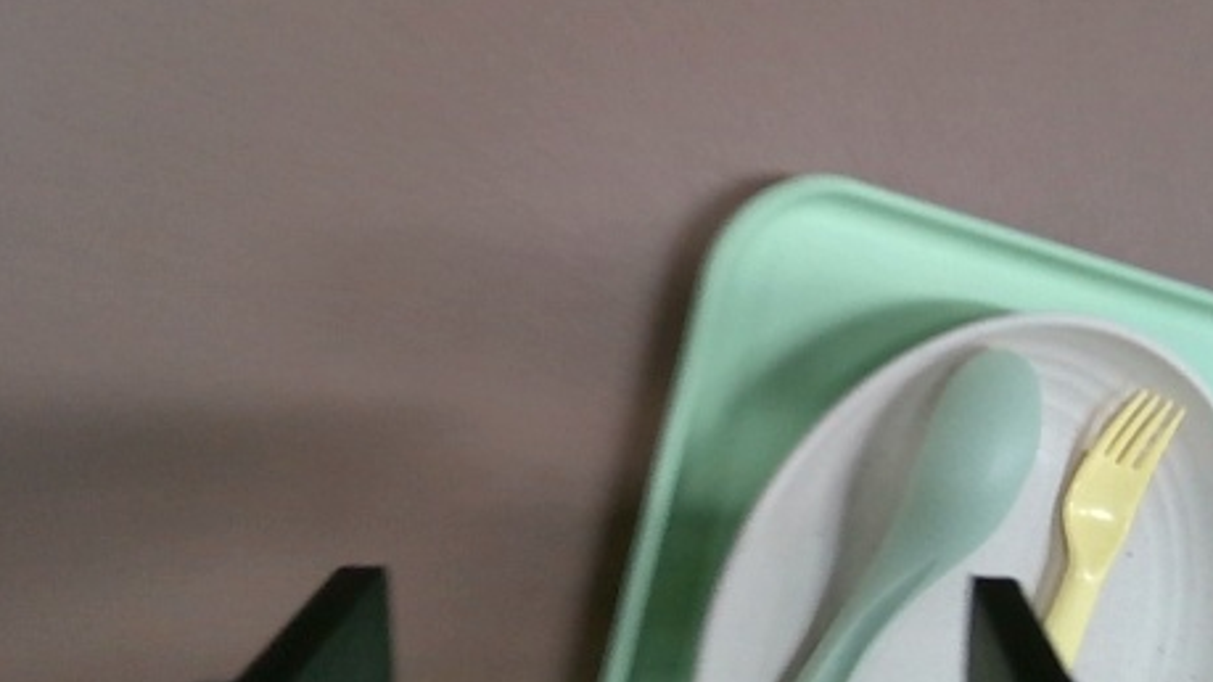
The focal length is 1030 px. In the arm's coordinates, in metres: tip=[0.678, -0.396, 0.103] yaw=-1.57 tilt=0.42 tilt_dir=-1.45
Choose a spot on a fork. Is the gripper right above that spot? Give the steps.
Fork: at (1119, 463)
Spot straight below the gripper: (539, 487)
Error right in the image ≈ 0.168 m
Error up in the image ≈ -0.009 m, ignoring height (the point only appears above the landing spot because of the viewpoint)
Image right, in the arm's axes = (cos(yaw), sin(yaw)) = (cos(-1.57), sin(-1.57)) = (0.001, -1.000)
Image up, in the arm's axes = (-sin(yaw), cos(yaw)) = (1.000, 0.001)
Move = error right × image right + error up × image up = 0.168 × (0.001, -1.000) + (-0.009) × (1.000, 0.001) = (-0.009, -0.168) m
Target = tip + move = (0.678, -0.396) + (-0.009, -0.168) = (0.669, -0.564) m
Distance to move = √((-0.009)² + (-0.168)²) = 0.168 m
Lined up (within 0.02 m)? 0.168 ≥ 0.02, so no
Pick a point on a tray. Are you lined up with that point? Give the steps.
Tray: at (831, 276)
Spot straight below the gripper: (539, 487)
Error right in the image ≈ 0.079 m
Error up in the image ≈ 0.050 m
Image right, in the arm's axes = (cos(yaw), sin(yaw)) = (cos(-1.57), sin(-1.57)) = (0.001, -1.000)
Image up, in the arm's axes = (-sin(yaw), cos(yaw)) = (1.000, 0.001)
Move = error right × image right + error up × image up = 0.079 × (0.001, -1.000) + 0.050 × (1.000, 0.001) = (0.050, -0.079) m
Target = tip + move = (0.678, -0.396) + (0.050, -0.079) = (0.728, -0.475) m
Distance to move = √(0.050² + (-0.079)²) = 0.093 m
Lined up (within 0.02 m)? 0.093 ≥ 0.02, so no
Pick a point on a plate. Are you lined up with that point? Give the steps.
Plate: at (1177, 635)
Spot straight below the gripper: (539, 487)
Error right in the image ≈ 0.199 m
Error up in the image ≈ -0.069 m
Image right, in the arm's axes = (cos(yaw), sin(yaw)) = (cos(-1.57), sin(-1.57)) = (0.001, -1.000)
Image up, in the arm's axes = (-sin(yaw), cos(yaw)) = (1.000, 0.001)
Move = error right × image right + error up × image up = 0.199 × (0.001, -1.000) + (-0.069) × (1.000, 0.001) = (-0.069, -0.199) m
Target = tip + move = (0.678, -0.396) + (-0.069, -0.199) = (0.609, -0.595) m
Distance to move = √((-0.069)² + (-0.199)²) = 0.211 m
Lined up (within 0.02 m)? 0.211 ≥ 0.02, so no
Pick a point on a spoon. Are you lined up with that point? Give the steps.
Spoon: at (979, 448)
Spot straight below the gripper: (539, 487)
Error right in the image ≈ 0.105 m
Error up in the image ≈ 0.006 m
Image right, in the arm's axes = (cos(yaw), sin(yaw)) = (cos(-1.57), sin(-1.57)) = (0.001, -1.000)
Image up, in the arm's axes = (-sin(yaw), cos(yaw)) = (1.000, 0.001)
Move = error right × image right + error up × image up = 0.105 × (0.001, -1.000) + 0.006 × (1.000, 0.001) = (0.006, -0.105) m
Target = tip + move = (0.678, -0.396) + (0.006, -0.105) = (0.684, -0.501) m
Distance to move = √(0.006² + (-0.105)²) = 0.105 m
Lined up (within 0.02 m)? 0.105 ≥ 0.02, so no
